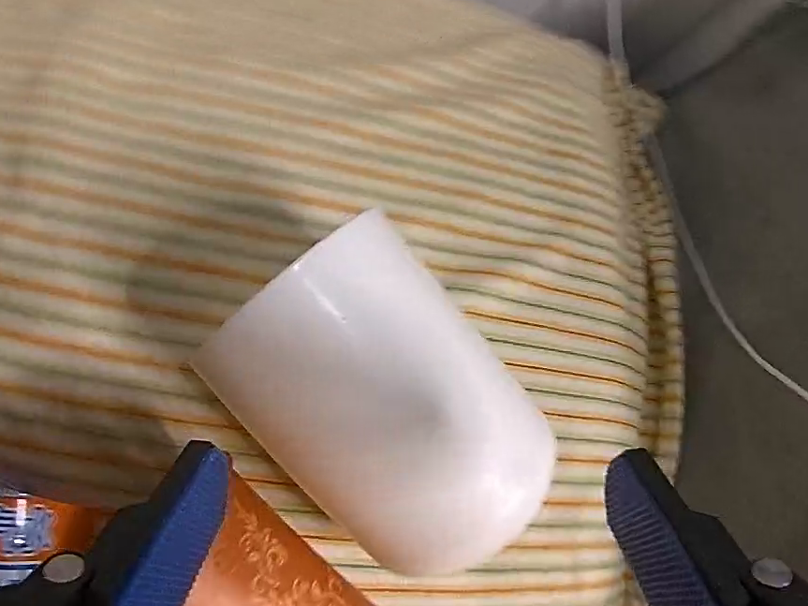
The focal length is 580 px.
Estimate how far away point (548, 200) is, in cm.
25.3
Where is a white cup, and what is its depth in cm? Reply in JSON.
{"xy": [353, 370], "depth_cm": 13.1}
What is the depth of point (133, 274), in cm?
17.7
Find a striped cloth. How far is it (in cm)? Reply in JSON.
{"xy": [46, 146], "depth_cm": 17.2}
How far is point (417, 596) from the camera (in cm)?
18.6
